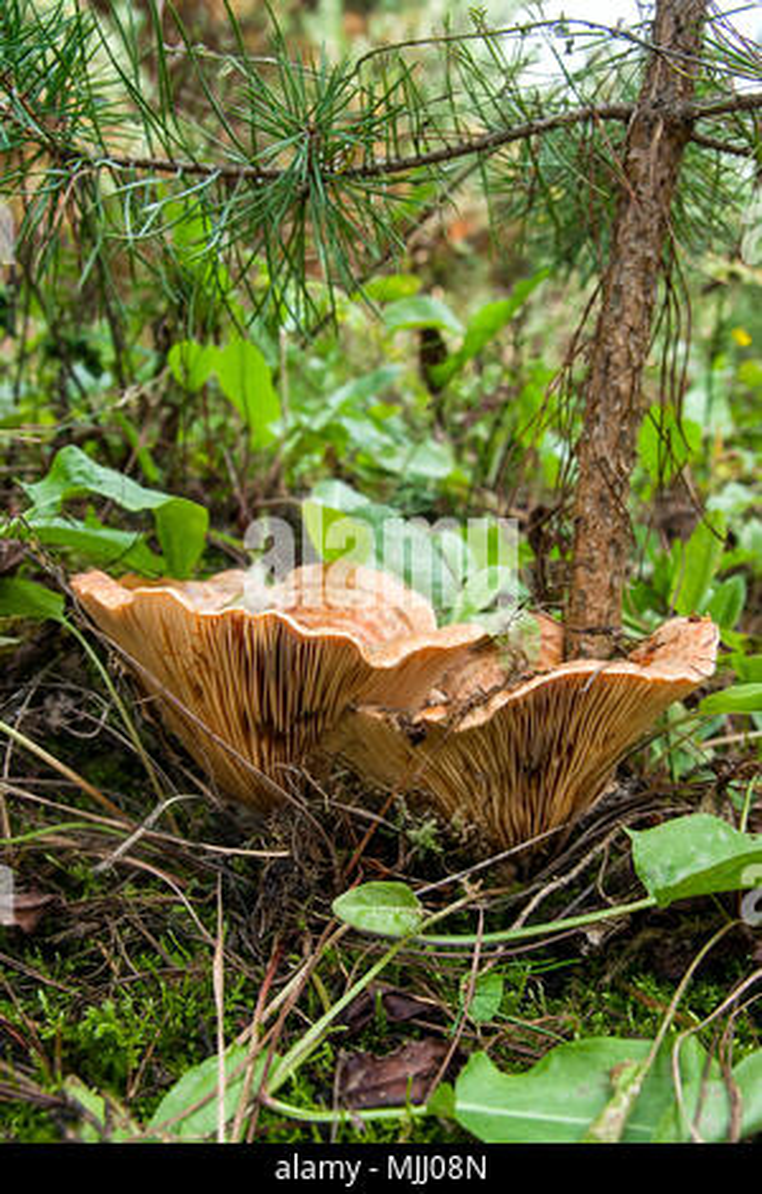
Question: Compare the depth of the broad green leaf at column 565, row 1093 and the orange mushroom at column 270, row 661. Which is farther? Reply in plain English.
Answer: Measured from the camera, the farther of the broad green leaf at column 565, row 1093 and the orange mushroom at column 270, row 661 is the orange mushroom.

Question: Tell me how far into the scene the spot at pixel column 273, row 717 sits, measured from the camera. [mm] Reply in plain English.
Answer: The spot at pixel column 273, row 717 has a depth from the camera of 341 mm.

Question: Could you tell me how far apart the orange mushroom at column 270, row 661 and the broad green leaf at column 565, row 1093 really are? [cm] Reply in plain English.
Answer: Measured in 3D, the distance from the orange mushroom at column 270, row 661 to the broad green leaf at column 565, row 1093 is 13 cm.

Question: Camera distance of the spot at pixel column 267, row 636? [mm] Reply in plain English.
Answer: The camera sees the spot at pixel column 267, row 636 at a depth of 315 mm.

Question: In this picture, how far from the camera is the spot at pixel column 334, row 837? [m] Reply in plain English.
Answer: Looking through the camera, the spot at pixel column 334, row 837 is about 0.34 m away.

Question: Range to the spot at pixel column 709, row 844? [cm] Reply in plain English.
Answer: The z-distance from the camera to the spot at pixel column 709, row 844 is 29 cm.

